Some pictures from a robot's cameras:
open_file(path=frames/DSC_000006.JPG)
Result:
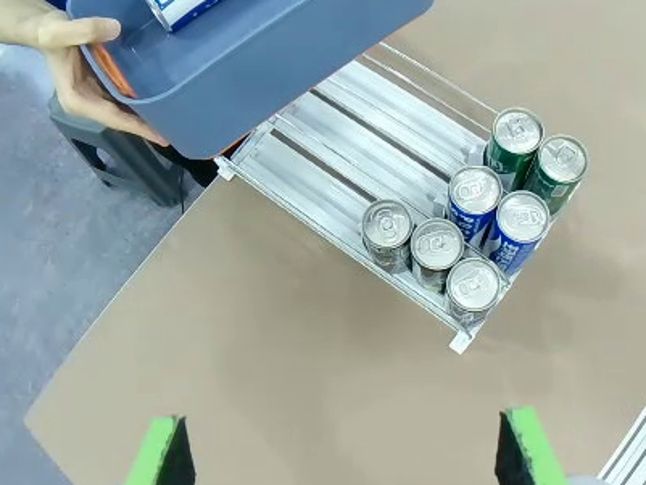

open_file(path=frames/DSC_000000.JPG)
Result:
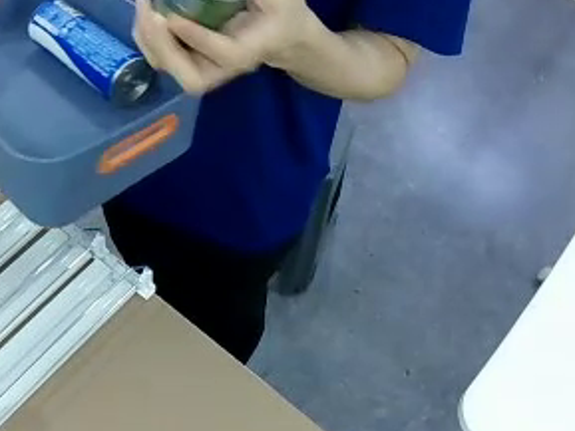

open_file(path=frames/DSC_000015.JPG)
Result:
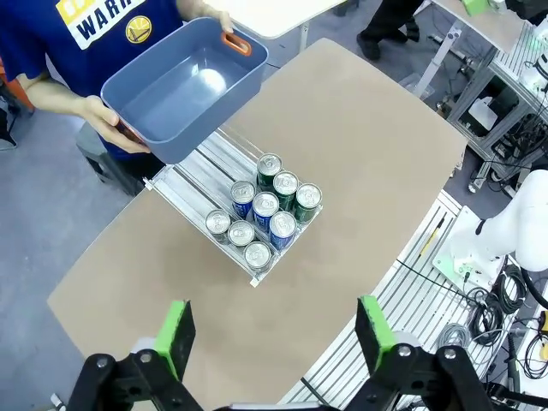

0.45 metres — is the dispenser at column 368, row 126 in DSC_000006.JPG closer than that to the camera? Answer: nope
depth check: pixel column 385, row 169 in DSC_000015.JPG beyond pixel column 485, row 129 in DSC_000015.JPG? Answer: nope
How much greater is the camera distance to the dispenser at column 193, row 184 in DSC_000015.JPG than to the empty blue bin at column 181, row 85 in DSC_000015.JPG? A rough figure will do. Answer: Approximately 0.17 metres.
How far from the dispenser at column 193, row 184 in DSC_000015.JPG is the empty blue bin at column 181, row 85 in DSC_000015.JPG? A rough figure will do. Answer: Close to 0.26 metres.
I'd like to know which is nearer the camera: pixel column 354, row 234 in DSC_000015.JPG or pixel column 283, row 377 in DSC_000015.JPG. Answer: Pixel column 283, row 377 in DSC_000015.JPG is closest.
